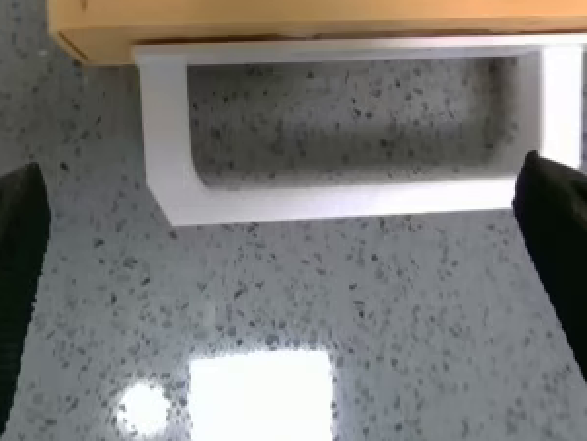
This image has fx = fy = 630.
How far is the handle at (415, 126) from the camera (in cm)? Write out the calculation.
Actual size ≈ 14.4 cm
Endpoints: (146, 136), (580, 121)
Apparent size = √((580 - 146)² + (136 - 121)²) = 434 px
Distance from the camera = focal length × actual size / apparent size = 630 × 14.4 / 434 = 20.9 cm
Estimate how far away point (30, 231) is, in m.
0.106
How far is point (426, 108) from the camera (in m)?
0.249
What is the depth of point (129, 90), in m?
0.238
